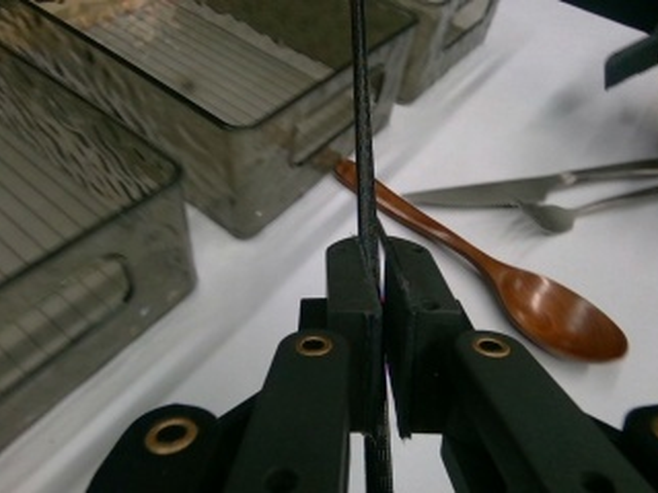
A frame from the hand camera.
how far the surface at column 272, row 255 from the surface at column 422, row 366
Reply in plain English.
From the surface at column 272, row 255 to the surface at column 422, row 366 it is 173 millimetres.
Please tell me the depth of the surface at column 167, row 103 as seen from the camera. Reply in plain English.
The camera depth at the surface at column 167, row 103 is 202 millimetres.
is the surface at column 42, row 142 behind the surface at column 422, row 366 depth-wise
Return a boolean.
true
What's the range from the camera to the surface at column 270, row 35? Reply in plain English.
The surface at column 270, row 35 has a depth from the camera of 356 millimetres.
Does the camera see the surface at column 272, row 255 at a greater distance than the surface at column 85, row 407? Return a boolean.
true
What's the depth of the surface at column 200, row 169 in this frame? Reply in plain English.
The range from the camera to the surface at column 200, row 169 is 222 millimetres.
